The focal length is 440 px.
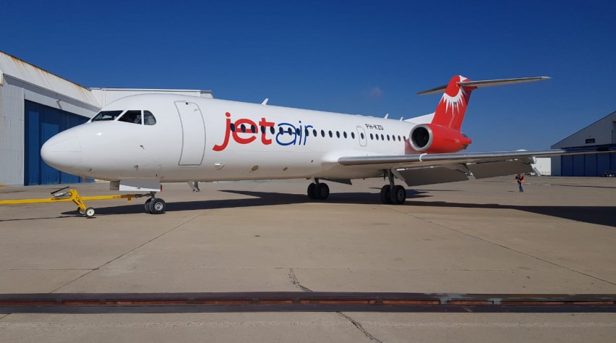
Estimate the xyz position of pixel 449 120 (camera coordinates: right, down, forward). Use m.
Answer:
(6.33, -2.28, 19.70)

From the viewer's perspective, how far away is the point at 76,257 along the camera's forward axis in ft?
19.8

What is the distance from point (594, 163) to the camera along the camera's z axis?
64.6m

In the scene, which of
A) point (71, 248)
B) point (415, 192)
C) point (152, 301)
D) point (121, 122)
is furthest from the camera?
point (415, 192)

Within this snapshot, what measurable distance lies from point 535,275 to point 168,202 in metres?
13.0

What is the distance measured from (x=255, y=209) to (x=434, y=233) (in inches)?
237

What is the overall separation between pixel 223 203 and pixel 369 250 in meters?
9.24

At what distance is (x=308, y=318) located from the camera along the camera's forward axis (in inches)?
148

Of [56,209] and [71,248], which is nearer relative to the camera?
[71,248]

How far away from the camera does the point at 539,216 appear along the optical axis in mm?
12000

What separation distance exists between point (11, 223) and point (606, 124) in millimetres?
69691

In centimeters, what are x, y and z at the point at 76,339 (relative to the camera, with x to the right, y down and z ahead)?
(-172, 124, 327)

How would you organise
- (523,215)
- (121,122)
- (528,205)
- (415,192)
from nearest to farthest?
(121,122)
(523,215)
(528,205)
(415,192)

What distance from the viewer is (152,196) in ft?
37.9

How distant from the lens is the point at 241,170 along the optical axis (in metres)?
12.6

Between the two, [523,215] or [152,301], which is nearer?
[152,301]

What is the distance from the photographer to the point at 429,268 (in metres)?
5.62

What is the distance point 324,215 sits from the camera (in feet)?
38.3

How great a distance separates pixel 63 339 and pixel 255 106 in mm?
10755

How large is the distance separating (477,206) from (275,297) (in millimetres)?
12349

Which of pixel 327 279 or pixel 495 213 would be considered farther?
pixel 495 213

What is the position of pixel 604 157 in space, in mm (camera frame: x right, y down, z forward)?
(42785, -2037, 63625)

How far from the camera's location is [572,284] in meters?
4.89
